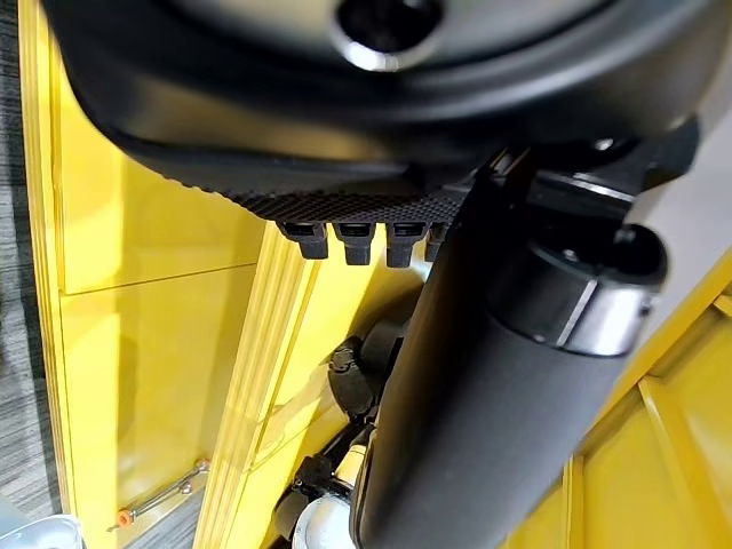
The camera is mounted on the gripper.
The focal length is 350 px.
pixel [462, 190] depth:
83mm
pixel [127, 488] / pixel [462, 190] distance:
1152mm
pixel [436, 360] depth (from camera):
63mm
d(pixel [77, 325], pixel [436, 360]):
700mm
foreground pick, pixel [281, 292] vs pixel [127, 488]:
pixel [281, 292]
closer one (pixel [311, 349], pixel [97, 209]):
pixel [311, 349]
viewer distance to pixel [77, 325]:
548mm
